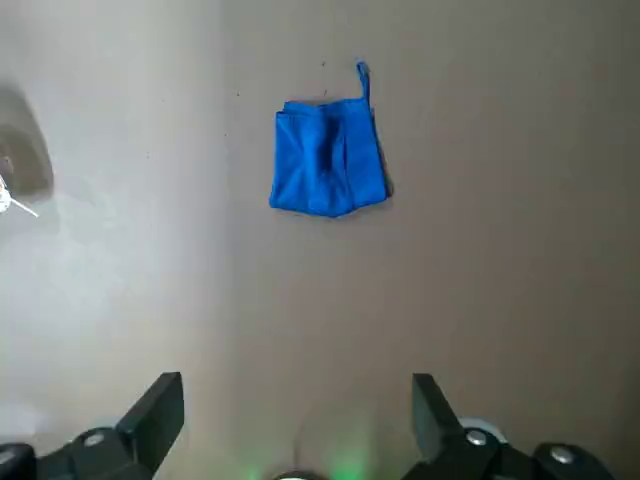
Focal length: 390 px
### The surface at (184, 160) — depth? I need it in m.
Roughly 0.542 m from the viewpoint.

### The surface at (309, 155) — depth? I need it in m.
Roughly 0.517 m from the viewpoint.

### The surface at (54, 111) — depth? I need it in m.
Roughly 0.525 m from the viewpoint.

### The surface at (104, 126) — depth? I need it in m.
Roughly 0.530 m from the viewpoint.

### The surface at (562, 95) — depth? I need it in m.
Roughly 0.520 m from the viewpoint.

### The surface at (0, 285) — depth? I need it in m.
Roughly 0.587 m from the viewpoint.

